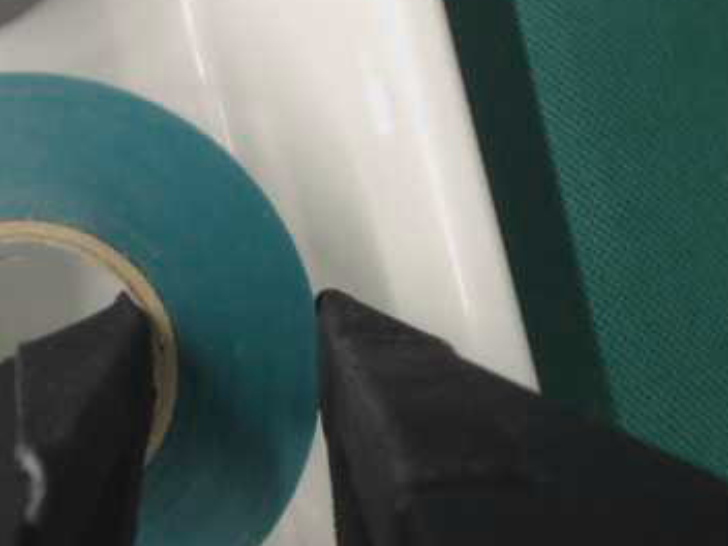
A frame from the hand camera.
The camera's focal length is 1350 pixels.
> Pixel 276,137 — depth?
20.8 centimetres or so.
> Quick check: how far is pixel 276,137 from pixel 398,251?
Roughly 2.9 centimetres.
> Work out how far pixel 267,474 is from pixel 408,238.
It's about 4.7 centimetres.
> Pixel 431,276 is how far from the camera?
19.0 centimetres from the camera.
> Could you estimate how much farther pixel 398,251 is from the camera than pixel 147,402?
Pixel 398,251 is 4.5 centimetres farther back.
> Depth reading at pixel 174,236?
15.9 centimetres or so.
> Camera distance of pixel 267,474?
I'd say 15.9 centimetres.
